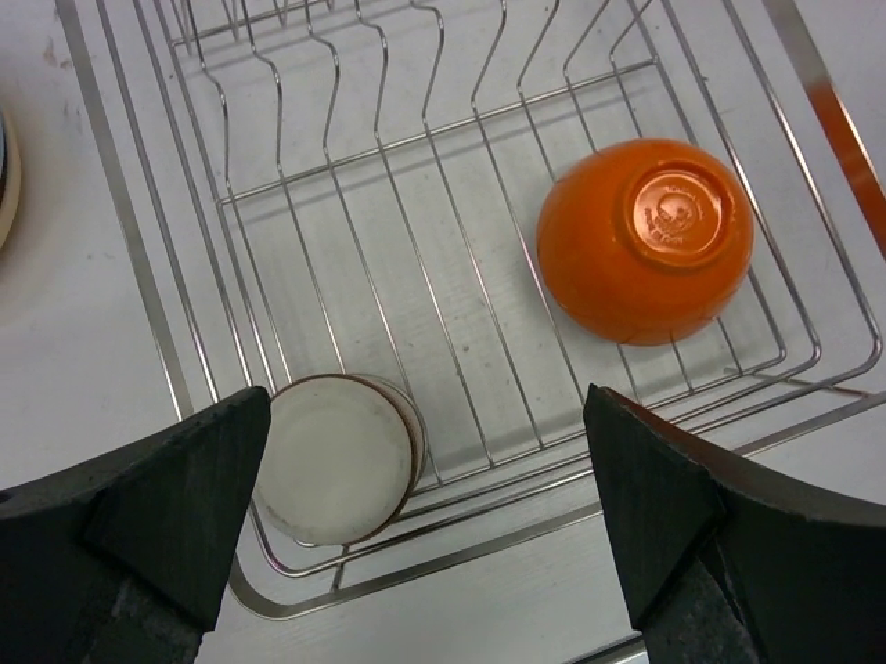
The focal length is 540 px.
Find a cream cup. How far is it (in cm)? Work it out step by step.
Pixel: (337, 455)
Endpoints: (325, 545), (359, 375)
Apparent span = √((359 - 325)² + (545 - 375)²) = 173 px
Real span ≈ 6.5 cm
Distance from the camera = focal length × real span / apparent span = 540 × 6.5 / 173 = 20.3 cm
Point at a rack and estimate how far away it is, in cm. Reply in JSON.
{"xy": [122, 208], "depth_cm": 23.3}
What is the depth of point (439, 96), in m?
0.344
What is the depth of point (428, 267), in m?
0.329
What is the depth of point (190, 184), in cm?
33.5
